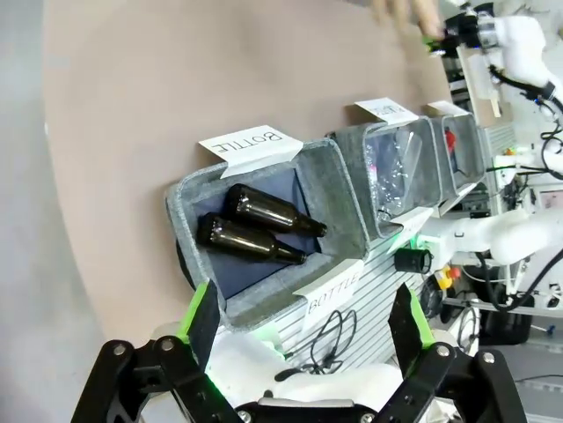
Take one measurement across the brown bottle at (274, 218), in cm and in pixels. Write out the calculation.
Physical size: about 5.1 cm
Edges: (272, 229), (280, 199)
Apparent size = sqrt((280 - 272)^2 + (229 - 199)^2) = 31 px
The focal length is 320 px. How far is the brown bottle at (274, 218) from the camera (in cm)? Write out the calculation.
Distance from the camera = focal length * physical size / apparent size = 320 * 5.1 / 31 = 52.6 cm
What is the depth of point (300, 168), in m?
0.595
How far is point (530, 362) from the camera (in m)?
2.635
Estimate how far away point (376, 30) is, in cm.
79.4
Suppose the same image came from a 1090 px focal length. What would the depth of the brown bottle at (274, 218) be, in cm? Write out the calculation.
Distance from the camera = focal length * physical size / apparent size = 1090 * 5.1 / 31 = 179.3 cm
